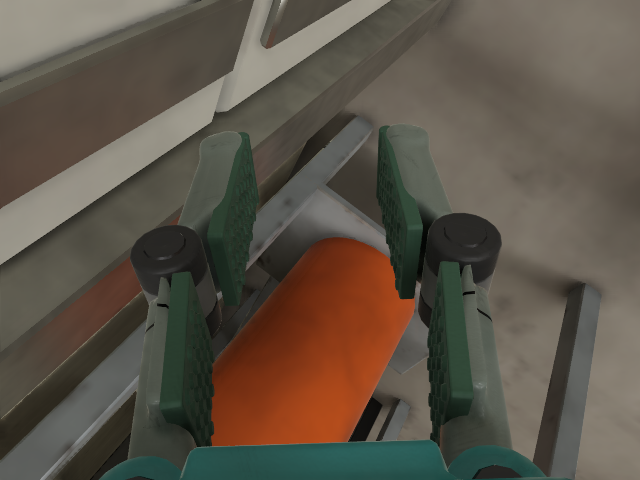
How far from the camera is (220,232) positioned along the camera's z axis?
107mm

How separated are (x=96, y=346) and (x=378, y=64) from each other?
23.16 inches

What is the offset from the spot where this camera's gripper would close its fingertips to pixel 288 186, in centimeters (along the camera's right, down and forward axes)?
(-5.2, -7.8, 70.1)

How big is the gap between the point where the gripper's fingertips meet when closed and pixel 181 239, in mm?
44

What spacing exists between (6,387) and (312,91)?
33.8cm

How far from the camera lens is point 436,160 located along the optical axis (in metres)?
1.01

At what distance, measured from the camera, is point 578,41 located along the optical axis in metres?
0.76

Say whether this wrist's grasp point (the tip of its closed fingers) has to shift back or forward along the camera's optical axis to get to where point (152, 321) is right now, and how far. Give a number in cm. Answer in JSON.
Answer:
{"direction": "back", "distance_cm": 3.8}

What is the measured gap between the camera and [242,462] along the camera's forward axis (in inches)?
2.40

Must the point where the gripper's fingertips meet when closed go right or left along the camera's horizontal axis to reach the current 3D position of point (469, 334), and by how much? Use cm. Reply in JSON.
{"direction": "right", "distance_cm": 2.7}

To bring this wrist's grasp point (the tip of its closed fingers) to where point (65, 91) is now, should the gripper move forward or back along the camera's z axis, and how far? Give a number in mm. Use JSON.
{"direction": "forward", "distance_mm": 62}

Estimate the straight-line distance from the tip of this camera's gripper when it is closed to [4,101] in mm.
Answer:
123

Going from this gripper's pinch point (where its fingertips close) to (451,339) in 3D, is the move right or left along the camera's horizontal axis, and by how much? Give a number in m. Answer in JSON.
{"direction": "right", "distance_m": 0.023}

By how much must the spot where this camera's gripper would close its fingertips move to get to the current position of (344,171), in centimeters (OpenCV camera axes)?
(5.7, -14.5, 100.2)

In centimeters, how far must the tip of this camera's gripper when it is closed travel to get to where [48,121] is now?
13.2

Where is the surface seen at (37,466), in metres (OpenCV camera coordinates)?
(-0.280, 0.224, 0.490)

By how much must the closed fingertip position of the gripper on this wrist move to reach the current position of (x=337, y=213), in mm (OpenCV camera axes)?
(32, -34, 740)

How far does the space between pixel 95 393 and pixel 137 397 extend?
0.53 m

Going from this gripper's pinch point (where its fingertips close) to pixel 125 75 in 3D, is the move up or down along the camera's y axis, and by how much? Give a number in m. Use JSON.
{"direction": "up", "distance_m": 0.062}

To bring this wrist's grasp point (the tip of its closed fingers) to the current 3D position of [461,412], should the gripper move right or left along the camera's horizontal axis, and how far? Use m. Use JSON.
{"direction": "right", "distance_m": 0.024}
